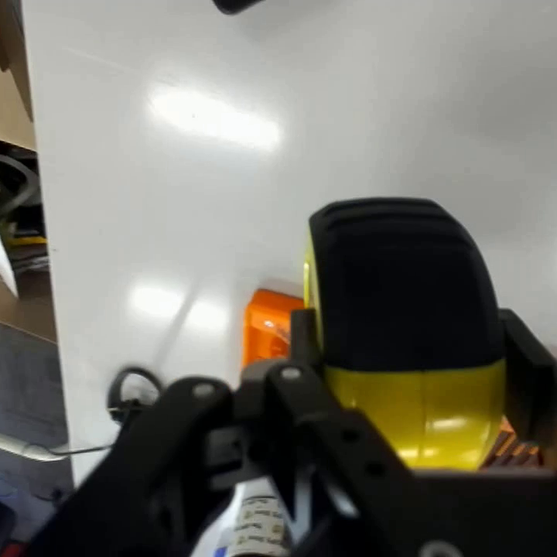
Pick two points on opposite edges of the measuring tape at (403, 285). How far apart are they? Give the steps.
Real span: about 4.6 cm
Opposite edges: (321, 357), (498, 313)
Span in the image = sqrt((498 - 321)^2 + (357 - 313)^2) = 182 px
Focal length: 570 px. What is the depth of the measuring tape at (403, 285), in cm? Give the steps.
Distance = focal length * real span / span in the image = 570 * 4.6 / 182 = 14.4 cm
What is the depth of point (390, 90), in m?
0.229
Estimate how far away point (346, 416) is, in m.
0.102
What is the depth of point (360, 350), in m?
0.134
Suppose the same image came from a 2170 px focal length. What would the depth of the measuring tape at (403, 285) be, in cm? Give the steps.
Distance = focal length * real span / span in the image = 2170 * 4.6 / 182 = 54.8 cm
